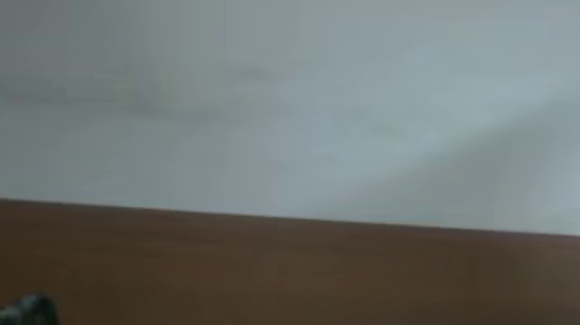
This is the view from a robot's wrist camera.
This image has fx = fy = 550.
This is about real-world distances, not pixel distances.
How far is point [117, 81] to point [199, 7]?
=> 12 centimetres
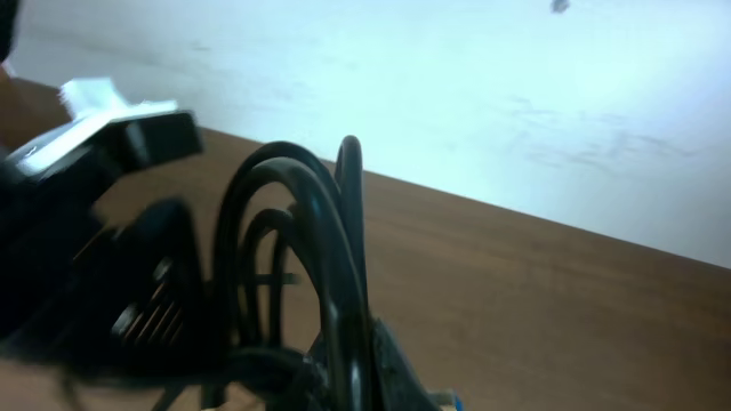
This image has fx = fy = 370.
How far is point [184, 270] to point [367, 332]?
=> 9 centimetres
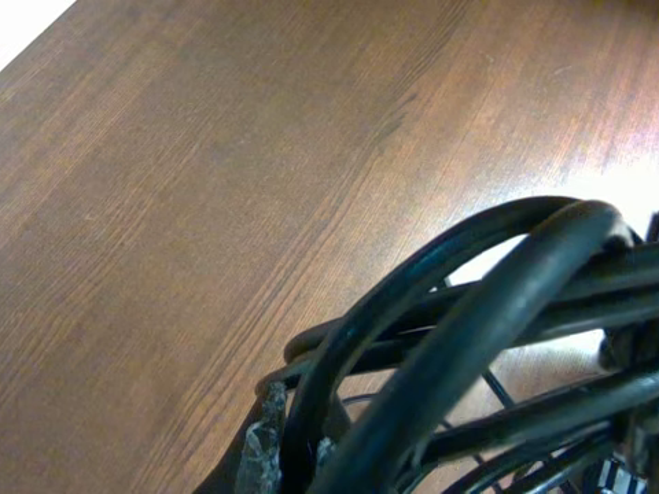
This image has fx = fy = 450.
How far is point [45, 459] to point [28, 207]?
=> 24 centimetres
